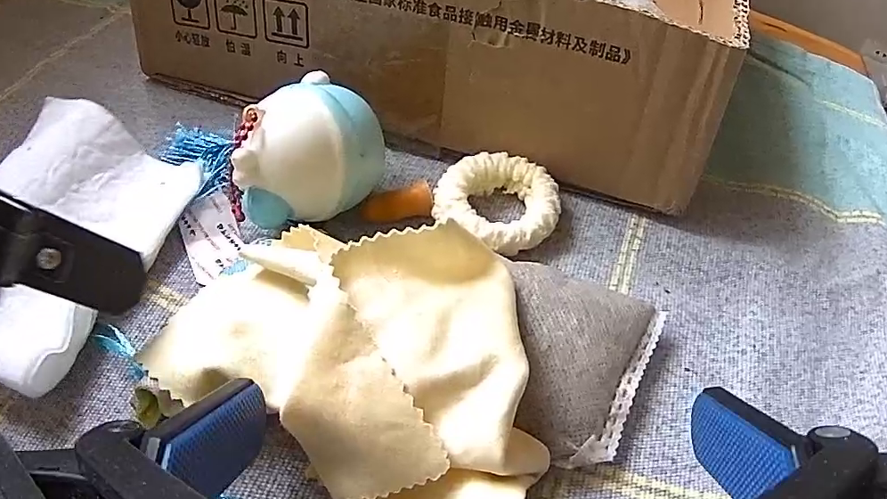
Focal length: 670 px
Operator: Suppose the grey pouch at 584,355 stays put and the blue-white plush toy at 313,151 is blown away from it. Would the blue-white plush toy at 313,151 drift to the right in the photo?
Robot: no
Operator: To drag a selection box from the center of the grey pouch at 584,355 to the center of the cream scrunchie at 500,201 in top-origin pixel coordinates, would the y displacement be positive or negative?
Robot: negative
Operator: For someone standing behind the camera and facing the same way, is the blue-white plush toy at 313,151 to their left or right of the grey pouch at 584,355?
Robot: left
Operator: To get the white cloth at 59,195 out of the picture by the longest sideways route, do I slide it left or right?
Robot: right
